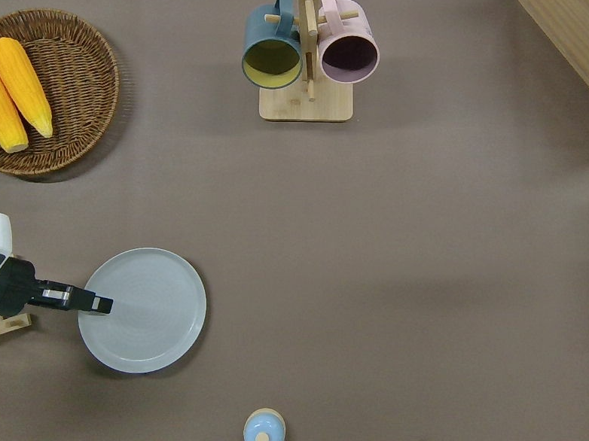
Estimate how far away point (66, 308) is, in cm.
72.1
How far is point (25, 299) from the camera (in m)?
0.667
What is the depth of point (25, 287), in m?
0.666
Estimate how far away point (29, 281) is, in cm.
67.2
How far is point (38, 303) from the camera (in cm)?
69.7
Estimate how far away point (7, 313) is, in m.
0.663
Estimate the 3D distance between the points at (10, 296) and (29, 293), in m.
0.023
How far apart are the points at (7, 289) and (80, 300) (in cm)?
9.1
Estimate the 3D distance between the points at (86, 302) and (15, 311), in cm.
8.8
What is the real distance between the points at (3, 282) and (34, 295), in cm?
4.3
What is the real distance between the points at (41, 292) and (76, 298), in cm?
4.2
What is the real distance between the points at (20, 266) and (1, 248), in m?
0.073
